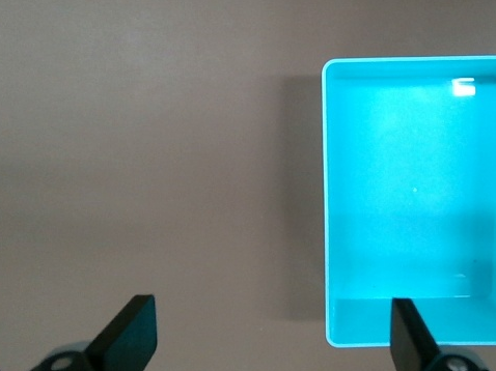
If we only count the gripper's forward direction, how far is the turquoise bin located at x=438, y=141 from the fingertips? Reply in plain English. 36.6 cm or so.
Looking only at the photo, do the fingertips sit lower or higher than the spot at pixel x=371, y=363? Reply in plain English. In the photo, the fingertips appear higher than the spot at pixel x=371, y=363.
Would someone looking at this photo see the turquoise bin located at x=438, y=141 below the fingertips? No.
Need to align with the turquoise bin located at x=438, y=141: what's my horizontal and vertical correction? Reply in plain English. 19.1 cm to the right and 4.3 cm up, then it's aligned.
